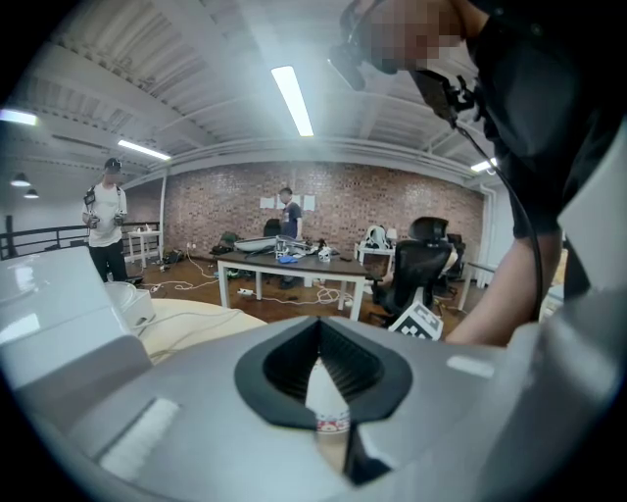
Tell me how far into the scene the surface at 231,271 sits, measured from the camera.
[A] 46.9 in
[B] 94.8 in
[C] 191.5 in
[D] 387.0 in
B
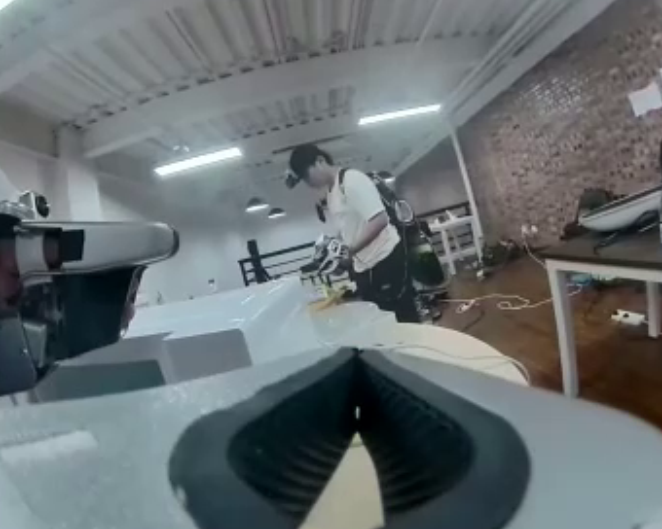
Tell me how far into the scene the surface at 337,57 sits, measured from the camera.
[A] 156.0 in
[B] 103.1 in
B
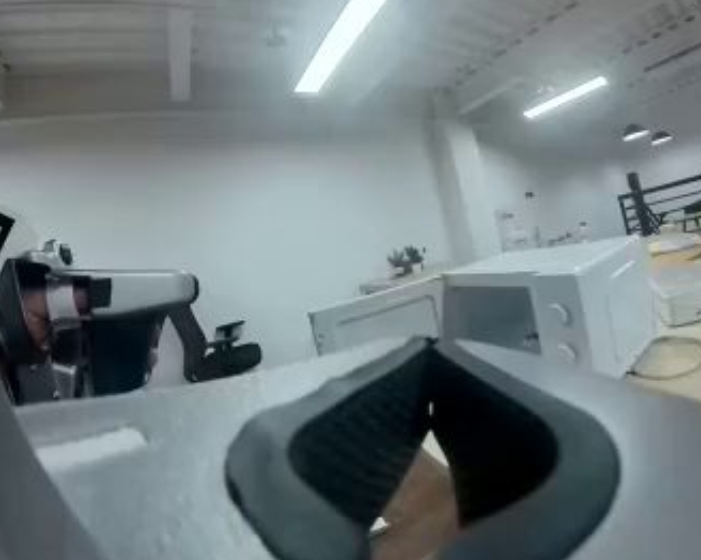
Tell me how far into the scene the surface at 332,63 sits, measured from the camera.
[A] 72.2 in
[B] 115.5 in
A
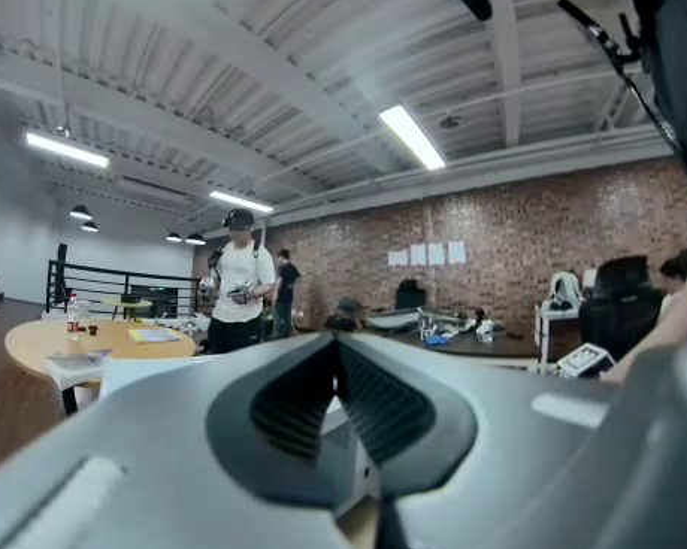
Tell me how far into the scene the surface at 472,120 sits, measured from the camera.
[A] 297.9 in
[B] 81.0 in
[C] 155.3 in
B
